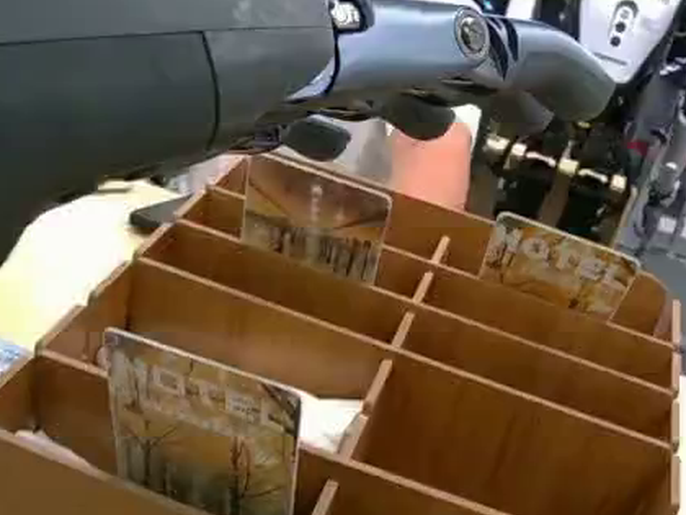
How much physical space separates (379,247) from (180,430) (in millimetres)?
97

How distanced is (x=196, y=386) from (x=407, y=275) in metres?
0.119

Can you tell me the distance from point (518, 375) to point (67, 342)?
0.494 ft

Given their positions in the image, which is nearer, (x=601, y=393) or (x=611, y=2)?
(x=601, y=393)

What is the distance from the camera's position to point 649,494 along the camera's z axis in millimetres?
225

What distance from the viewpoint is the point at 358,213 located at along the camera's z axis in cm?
25.0

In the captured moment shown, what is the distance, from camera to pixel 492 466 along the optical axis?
23.6 cm

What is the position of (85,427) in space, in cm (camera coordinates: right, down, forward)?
(-7.7, 5.1, 22.1)

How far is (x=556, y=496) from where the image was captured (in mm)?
233

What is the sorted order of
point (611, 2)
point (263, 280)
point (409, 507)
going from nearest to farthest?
1. point (409, 507)
2. point (263, 280)
3. point (611, 2)

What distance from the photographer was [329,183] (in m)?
0.249

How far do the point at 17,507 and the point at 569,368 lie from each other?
17.7cm

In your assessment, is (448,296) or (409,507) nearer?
(409,507)

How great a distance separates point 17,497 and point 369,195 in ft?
0.455

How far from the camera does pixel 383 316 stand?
0.851 feet

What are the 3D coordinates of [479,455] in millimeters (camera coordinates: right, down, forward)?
(47, 68, 236)

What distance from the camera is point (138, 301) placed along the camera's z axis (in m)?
0.258

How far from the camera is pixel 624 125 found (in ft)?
6.860

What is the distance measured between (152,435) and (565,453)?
13.1 cm

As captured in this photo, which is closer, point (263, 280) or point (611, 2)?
point (263, 280)

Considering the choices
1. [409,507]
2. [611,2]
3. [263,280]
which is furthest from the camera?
[611,2]

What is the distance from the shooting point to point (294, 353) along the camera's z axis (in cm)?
24.7

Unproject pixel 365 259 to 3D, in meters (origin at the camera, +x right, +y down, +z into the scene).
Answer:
(0.009, 0.001, 0.258)
